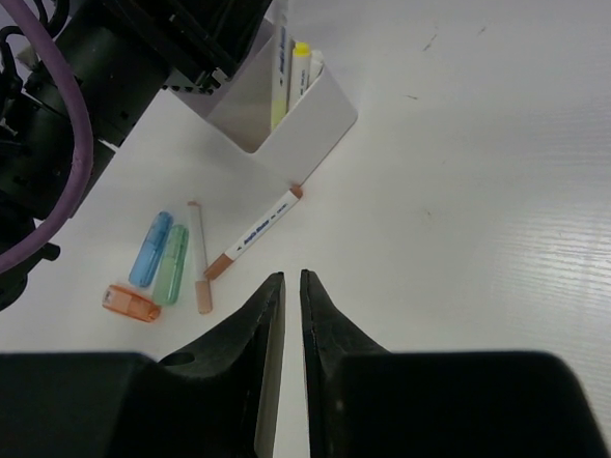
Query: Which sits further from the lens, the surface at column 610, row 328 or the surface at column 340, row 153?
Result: The surface at column 340, row 153.
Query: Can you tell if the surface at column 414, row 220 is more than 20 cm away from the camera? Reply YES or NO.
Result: YES.
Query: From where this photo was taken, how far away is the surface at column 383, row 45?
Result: 38.2 cm.
